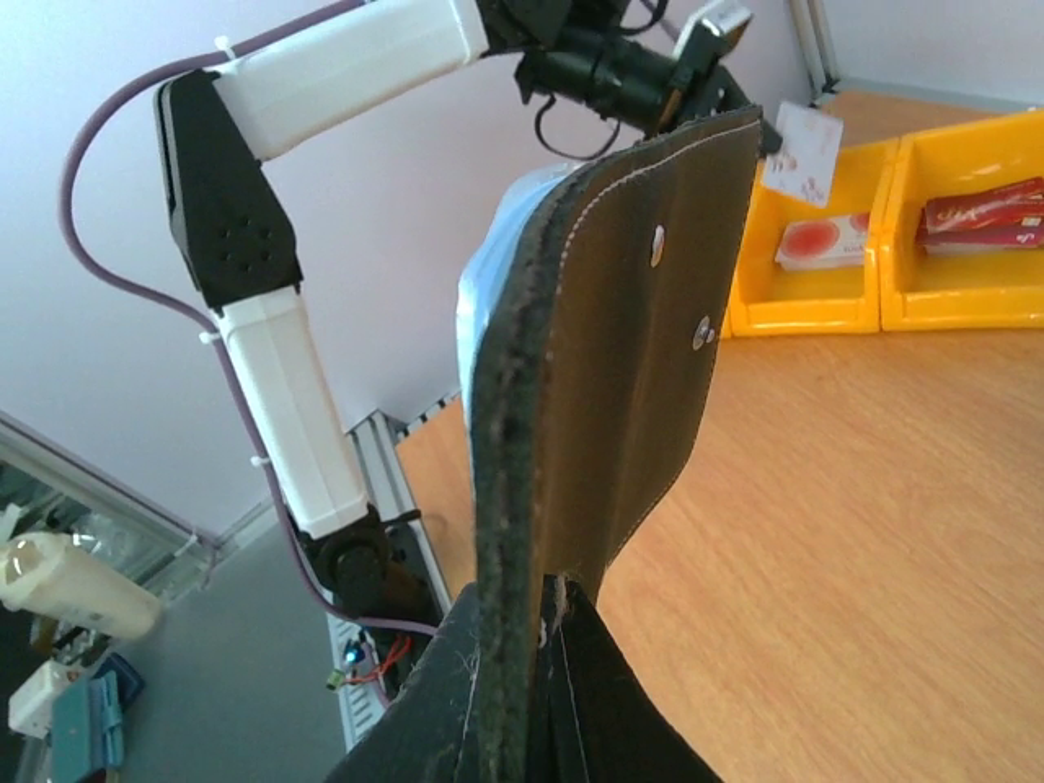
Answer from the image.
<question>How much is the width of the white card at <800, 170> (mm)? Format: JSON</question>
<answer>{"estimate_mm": 43}</answer>
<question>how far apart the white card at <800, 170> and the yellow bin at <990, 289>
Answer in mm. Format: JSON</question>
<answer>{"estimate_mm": 160}</answer>
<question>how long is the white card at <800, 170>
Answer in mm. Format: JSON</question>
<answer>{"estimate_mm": 69}</answer>
